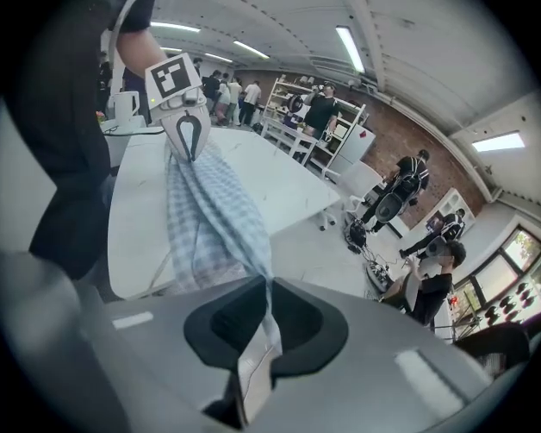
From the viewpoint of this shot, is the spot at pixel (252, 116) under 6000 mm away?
yes
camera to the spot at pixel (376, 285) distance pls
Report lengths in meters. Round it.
Its depth is about 1.17 m.
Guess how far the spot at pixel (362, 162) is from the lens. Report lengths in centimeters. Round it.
137 cm, roughly.
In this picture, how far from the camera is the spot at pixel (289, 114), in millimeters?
1593 mm.
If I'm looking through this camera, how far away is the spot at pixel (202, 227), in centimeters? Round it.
Looks like 20 cm.
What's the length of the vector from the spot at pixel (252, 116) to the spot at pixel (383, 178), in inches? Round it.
Straight line: 191 in.
